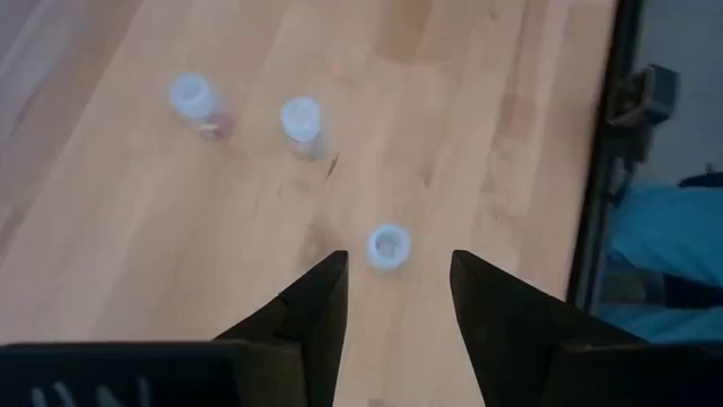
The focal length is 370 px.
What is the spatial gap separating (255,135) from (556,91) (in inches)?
11.95

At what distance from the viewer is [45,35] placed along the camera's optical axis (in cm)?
35.1

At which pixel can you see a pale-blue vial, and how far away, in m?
[390, 245], 0.275 m

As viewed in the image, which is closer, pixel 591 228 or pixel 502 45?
pixel 591 228

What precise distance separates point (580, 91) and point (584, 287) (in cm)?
19.9

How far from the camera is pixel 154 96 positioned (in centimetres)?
34.4

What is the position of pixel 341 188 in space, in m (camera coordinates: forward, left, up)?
(0.336, 0.021, 0.017)

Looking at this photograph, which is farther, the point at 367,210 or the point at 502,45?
the point at 502,45

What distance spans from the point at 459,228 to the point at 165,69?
31.8 centimetres

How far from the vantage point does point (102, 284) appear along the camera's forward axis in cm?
30.6

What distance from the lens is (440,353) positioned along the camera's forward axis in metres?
0.311

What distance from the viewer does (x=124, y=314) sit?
11.88 inches

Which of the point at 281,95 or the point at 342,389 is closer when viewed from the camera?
the point at 342,389

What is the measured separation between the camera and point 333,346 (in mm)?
84

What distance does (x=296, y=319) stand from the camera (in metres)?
0.066

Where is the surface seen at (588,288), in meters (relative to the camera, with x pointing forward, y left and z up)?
(0.330, -0.203, -0.074)

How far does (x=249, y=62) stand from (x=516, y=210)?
0.967 ft

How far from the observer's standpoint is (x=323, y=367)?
0.241 ft
